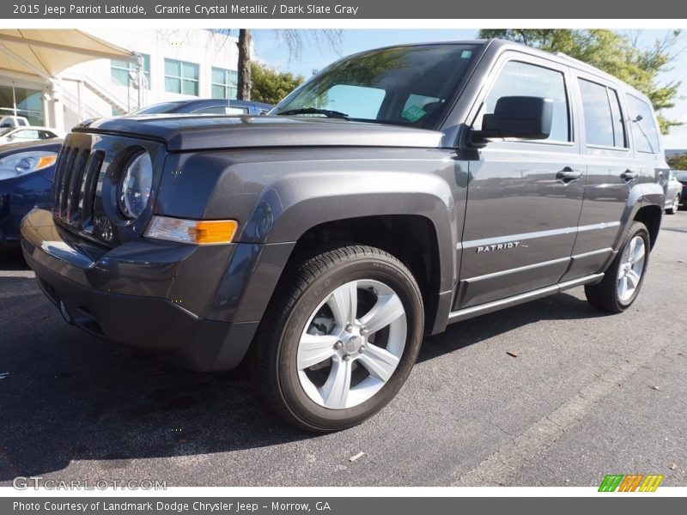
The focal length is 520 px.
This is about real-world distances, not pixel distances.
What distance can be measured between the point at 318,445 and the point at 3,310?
2.69 m

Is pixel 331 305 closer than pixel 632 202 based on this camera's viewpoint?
Yes

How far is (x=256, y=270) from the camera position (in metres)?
1.96

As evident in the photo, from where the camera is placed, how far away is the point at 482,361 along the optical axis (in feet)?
10.8

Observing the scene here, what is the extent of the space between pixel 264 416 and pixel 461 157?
5.25ft

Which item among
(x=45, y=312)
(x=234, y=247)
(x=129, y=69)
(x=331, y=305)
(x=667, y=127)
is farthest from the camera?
(x=667, y=127)

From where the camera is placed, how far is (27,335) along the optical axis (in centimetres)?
324

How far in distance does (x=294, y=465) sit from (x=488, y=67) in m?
2.23

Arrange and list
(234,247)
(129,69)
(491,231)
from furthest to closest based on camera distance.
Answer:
1. (129,69)
2. (491,231)
3. (234,247)

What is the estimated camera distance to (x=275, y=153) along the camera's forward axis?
6.68ft

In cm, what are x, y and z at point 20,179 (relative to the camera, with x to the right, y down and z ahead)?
(-273, -66, 440)

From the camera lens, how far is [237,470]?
2.09 m

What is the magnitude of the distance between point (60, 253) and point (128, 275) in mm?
495

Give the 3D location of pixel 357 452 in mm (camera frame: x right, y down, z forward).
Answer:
(62, 848, 2262)

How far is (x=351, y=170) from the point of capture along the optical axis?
2186 mm

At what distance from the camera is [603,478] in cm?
220

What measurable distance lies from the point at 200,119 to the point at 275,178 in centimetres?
55

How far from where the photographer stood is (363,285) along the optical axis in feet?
7.70

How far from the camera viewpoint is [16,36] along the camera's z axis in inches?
623

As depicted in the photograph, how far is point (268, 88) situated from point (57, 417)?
1059 inches

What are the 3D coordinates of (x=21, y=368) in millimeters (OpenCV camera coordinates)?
(-1732, 597, 2799)

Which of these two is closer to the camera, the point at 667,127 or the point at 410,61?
the point at 410,61

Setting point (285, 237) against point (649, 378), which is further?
point (649, 378)
